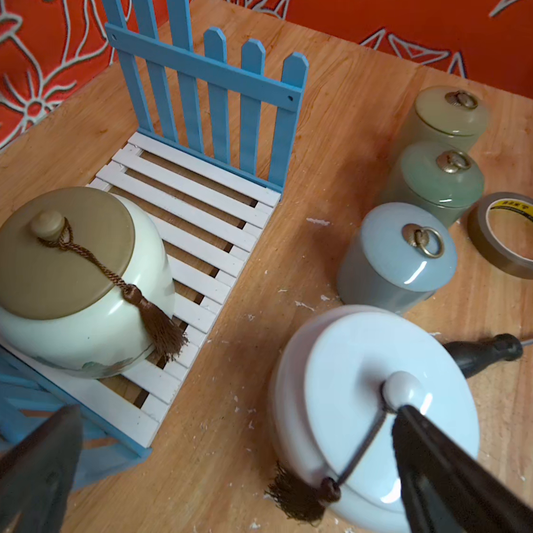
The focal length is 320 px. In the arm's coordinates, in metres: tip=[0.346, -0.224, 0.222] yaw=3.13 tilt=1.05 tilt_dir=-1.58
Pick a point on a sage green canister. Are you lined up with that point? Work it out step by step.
Sage green canister: pixel (435, 176)
Spot straight below the gripper: (234, 446)
Offset right in the image ~ 0.189 m
Offset up in the image ~ 0.200 m
Image right, in the arm's axes = (cos(yaw), sin(yaw)) = (cos(3.13), sin(3.13)) = (-1.000, 0.012)
Image up, in the arm's axes = (-sin(yaw), cos(yaw)) = (-0.012, -1.000)
Move = offset right * image right + offset up * image up = 0.189 * (-1.000, 0.012) + 0.200 * (-0.012, -1.000) = (-0.191, -0.198) m
Target = tip + move = (0.346, -0.224) + (-0.191, -0.198) = (0.155, -0.422) m
Distance to move = sqrt((-0.191)**2 + (-0.198)**2) = 0.275 m
Lined up (within 0.02 m)? 0.275 >= 0.02, so no
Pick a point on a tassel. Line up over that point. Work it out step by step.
Tassel: pixel (166, 336)
Spot straight below the gripper: (234, 446)
Offset right in the image ~ -0.051 m
Offset up in the image ~ 0.064 m
Image right, in the arm's axes = (cos(yaw), sin(yaw)) = (cos(3.13), sin(3.13)) = (-1.000, 0.012)
Image up, in the arm's axes = (-sin(yaw), cos(yaw)) = (-0.012, -1.000)
Move = offset right * image right + offset up * image up = -0.051 * (-1.000, 0.012) + 0.064 * (-0.012, -1.000) = (0.050, -0.065) m
Target = tip + move = (0.346, -0.224) + (0.050, -0.065) = (0.396, -0.289) m
Distance to move = sqrt(0.050**2 + (-0.065)**2) = 0.082 m
Already lined up (within 0.02 m)? 0.082 >= 0.02, so no
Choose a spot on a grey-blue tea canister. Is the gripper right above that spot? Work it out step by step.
Grey-blue tea canister: pixel (400, 257)
Spot straight below the gripper: (234, 446)
Offset right in the image ~ 0.134 m
Offset up in the image ~ 0.119 m
Image right, in the arm's axes = (cos(yaw), sin(yaw)) = (cos(3.13), sin(3.13)) = (-1.000, 0.012)
Image up, in the arm's axes = (-sin(yaw), cos(yaw)) = (-0.012, -1.000)
Move = offset right * image right + offset up * image up = 0.134 * (-1.000, 0.012) + 0.119 * (-0.012, -1.000) = (-0.135, -0.117) m
Target = tip + move = (0.346, -0.224) + (-0.135, -0.117) = (0.211, -0.341) m
Distance to move = sqrt((-0.135)**2 + (-0.117)**2) = 0.179 m
Lined up (within 0.02 m)? 0.179 >= 0.02, so no
